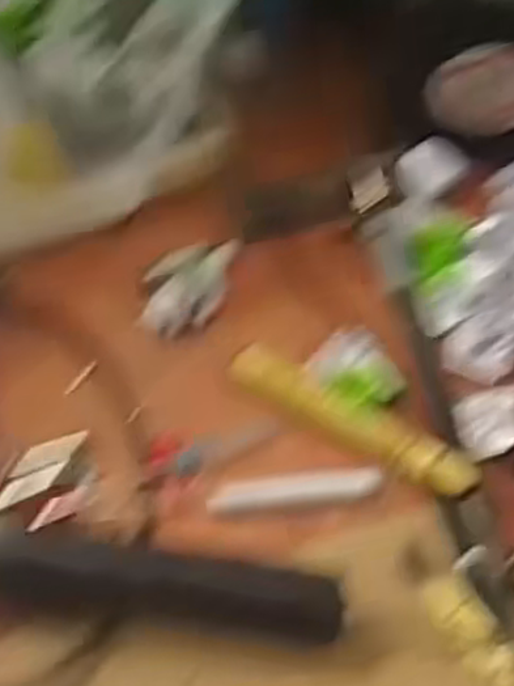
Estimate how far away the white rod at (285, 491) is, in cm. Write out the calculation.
Edge pixels: (208, 498), (384, 481)
Actual size ≈ 8.8 cm
Size in pixels = sqrt((384 - 208)^2 + (498 - 481)^2) = 177 px
Focal length ≈ 970 px
Depth = focal length * actual size / size in pixels = 970 * 8.8 / 177 = 48.2 cm
